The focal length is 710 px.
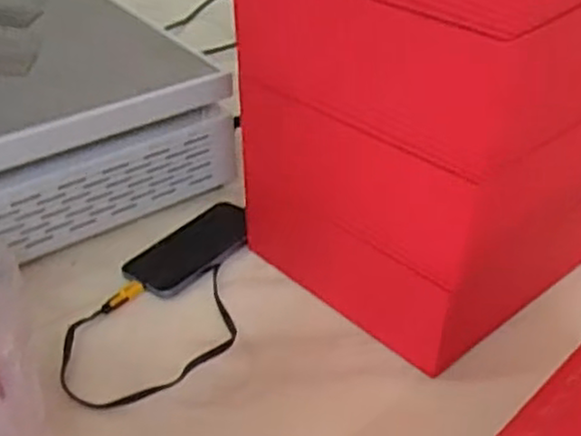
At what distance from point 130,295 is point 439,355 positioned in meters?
0.286

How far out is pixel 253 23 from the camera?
1.837ft

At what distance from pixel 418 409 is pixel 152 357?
0.220m

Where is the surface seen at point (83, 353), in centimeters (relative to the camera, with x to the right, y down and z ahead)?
(-17.1, 11.3, 58.6)

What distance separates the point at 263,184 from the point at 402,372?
0.202 meters

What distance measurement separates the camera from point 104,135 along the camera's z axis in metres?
0.674

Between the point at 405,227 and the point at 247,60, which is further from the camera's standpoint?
the point at 247,60

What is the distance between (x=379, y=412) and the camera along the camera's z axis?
21.41 inches

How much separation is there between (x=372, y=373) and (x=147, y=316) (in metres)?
0.206

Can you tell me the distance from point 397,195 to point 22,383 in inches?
11.26

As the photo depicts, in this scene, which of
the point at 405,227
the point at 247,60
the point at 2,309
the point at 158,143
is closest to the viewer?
the point at 2,309

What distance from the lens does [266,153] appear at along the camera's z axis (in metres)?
0.613

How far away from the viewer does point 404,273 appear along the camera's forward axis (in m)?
0.549

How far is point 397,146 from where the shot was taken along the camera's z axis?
502 mm

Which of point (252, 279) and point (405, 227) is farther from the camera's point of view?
point (252, 279)

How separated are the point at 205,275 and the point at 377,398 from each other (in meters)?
0.211

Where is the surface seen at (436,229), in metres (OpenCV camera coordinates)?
(0.103, 0.009, 0.502)

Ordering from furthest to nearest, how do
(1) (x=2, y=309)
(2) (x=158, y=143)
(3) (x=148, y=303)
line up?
(2) (x=158, y=143) → (3) (x=148, y=303) → (1) (x=2, y=309)

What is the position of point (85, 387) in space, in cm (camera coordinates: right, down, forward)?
(-16.1, 13.4, 55.2)

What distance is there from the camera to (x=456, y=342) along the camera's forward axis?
0.565 metres

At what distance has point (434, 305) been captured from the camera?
52.9 centimetres

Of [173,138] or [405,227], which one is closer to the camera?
[405,227]

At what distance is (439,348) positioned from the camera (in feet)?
1.797
